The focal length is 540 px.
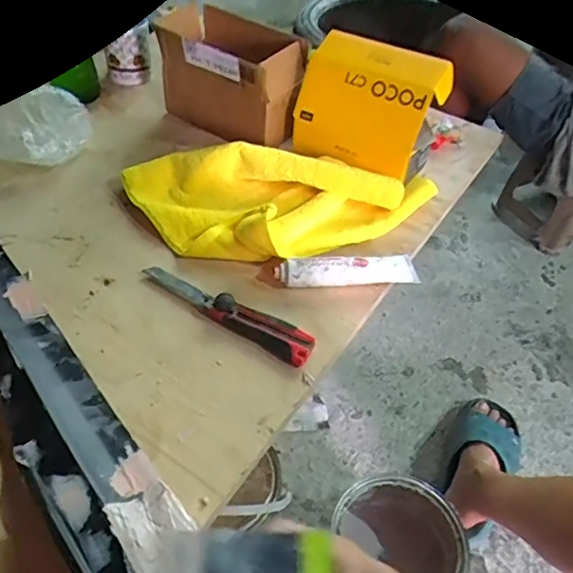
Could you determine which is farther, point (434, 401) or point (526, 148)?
point (526, 148)

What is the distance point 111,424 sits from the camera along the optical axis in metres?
0.50

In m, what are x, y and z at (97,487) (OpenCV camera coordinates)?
(-0.158, 0.168, 0.448)

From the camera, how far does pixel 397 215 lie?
0.73 metres

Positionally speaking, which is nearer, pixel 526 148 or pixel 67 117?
pixel 67 117

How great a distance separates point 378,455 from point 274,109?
0.60m

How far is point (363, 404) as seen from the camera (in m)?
1.00

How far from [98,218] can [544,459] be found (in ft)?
2.72

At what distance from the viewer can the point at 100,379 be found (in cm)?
54.2

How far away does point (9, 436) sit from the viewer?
0.48 metres

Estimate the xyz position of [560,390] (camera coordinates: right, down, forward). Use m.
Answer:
(0.521, 0.198, 1.022)

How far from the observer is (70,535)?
1.373 ft

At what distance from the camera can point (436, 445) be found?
0.94 meters

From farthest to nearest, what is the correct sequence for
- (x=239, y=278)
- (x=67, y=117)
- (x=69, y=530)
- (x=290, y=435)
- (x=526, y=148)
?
(x=526, y=148)
(x=290, y=435)
(x=67, y=117)
(x=239, y=278)
(x=69, y=530)

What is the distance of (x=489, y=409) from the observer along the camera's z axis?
950 mm

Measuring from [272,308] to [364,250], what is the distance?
0.557 feet

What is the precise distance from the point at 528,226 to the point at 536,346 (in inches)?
17.12

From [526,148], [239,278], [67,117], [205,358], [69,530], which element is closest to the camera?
[69,530]

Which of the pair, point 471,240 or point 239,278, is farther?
point 471,240

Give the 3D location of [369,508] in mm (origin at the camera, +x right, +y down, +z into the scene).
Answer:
(114, 304, 737)

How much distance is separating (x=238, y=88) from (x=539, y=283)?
2.781ft

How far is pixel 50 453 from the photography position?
1.523ft

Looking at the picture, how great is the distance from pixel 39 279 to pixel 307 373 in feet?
1.09
